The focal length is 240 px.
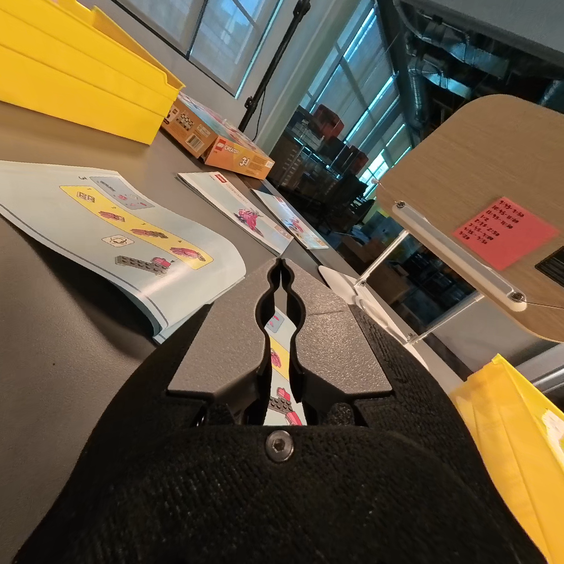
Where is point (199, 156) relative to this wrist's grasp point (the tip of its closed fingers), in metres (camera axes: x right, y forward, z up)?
(-0.162, 0.316, 0.235)

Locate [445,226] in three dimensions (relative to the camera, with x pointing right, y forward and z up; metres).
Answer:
(0.243, 0.351, 0.082)

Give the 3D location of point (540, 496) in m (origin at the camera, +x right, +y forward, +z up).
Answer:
(0.152, 0.139, -0.126)

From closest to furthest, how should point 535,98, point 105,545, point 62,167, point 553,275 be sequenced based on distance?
point 105,545 < point 62,167 < point 553,275 < point 535,98

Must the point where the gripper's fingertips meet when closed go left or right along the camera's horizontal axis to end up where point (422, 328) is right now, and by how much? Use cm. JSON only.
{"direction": "right", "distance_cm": 203.8}

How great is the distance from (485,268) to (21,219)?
454 mm

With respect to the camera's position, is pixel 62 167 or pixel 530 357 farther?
pixel 530 357

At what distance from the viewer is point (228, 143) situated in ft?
1.540

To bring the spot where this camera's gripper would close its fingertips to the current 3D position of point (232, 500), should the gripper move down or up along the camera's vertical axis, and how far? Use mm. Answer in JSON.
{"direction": "down", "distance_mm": 53}

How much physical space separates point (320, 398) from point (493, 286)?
338 millimetres

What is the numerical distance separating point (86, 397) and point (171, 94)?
390 mm

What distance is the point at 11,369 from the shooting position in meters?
0.107

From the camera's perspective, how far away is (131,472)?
46 millimetres

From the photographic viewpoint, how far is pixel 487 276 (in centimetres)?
29.7

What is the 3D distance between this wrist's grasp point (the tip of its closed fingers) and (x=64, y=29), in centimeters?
30.8

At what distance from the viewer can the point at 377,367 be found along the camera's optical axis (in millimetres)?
71

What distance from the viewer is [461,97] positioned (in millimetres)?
3713

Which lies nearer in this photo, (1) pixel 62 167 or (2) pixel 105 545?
(2) pixel 105 545

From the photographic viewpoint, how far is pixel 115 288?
0.543 ft

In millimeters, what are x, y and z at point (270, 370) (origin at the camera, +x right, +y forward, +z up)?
(-9, 182, -68)

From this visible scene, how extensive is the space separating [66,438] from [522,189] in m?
0.508

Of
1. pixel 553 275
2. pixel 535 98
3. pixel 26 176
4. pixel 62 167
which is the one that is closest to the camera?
pixel 26 176

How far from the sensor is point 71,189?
20.7 cm

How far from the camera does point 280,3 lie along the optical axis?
2614 mm

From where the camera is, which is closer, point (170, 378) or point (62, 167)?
point (170, 378)

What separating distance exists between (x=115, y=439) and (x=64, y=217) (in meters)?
0.196

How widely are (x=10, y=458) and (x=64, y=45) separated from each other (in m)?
0.344
